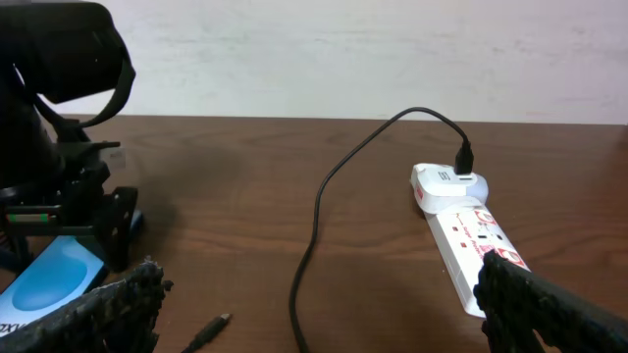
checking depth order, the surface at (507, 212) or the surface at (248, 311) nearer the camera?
The closer one is the surface at (248, 311).
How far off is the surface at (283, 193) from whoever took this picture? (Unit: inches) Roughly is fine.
Around 16 inches.
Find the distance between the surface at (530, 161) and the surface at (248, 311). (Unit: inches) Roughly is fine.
Approximately 18 inches.
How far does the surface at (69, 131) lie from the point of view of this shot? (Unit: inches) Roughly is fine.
It's roughly 11 inches from the lens.
